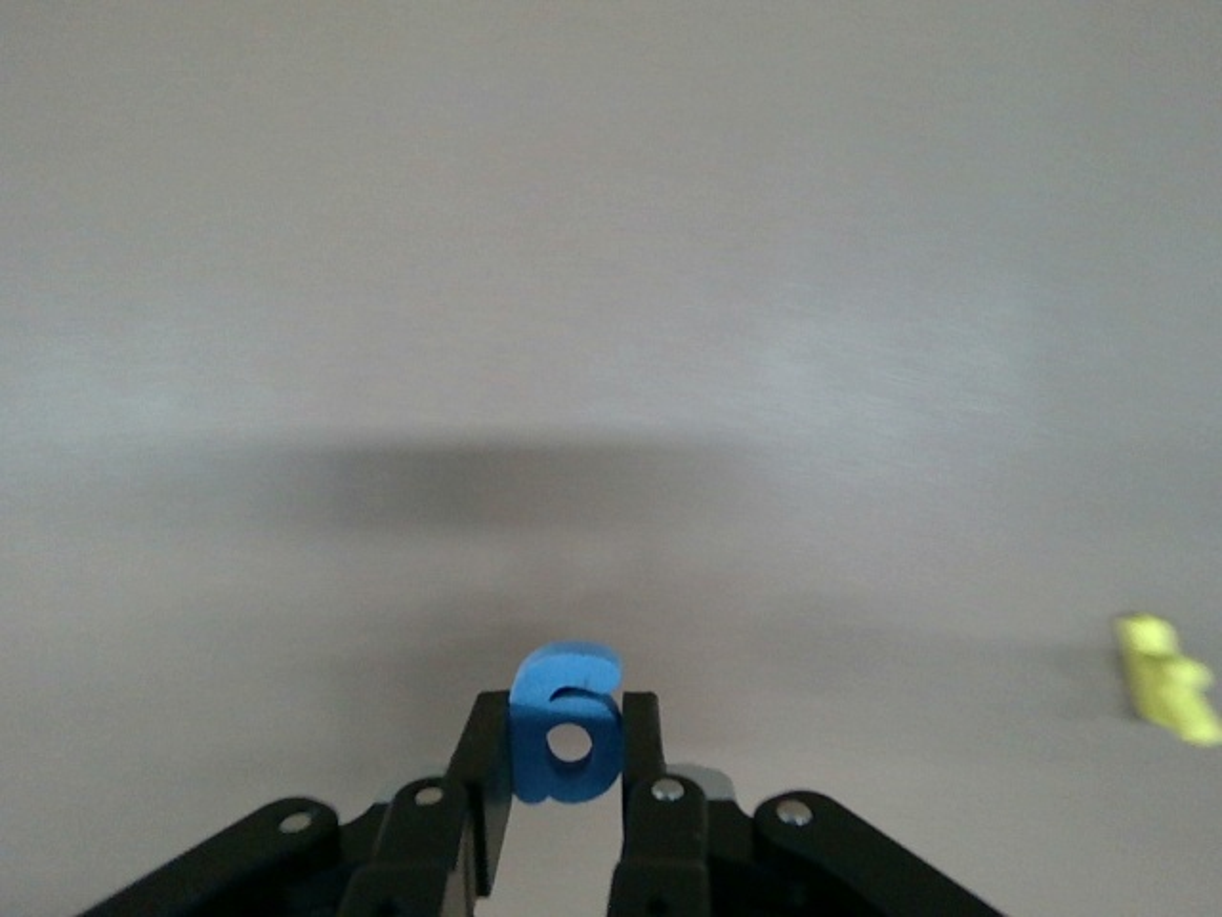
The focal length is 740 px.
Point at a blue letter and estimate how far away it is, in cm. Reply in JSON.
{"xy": [568, 723], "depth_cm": 14.6}
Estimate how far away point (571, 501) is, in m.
0.237
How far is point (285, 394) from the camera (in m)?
0.241
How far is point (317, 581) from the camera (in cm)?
24.3
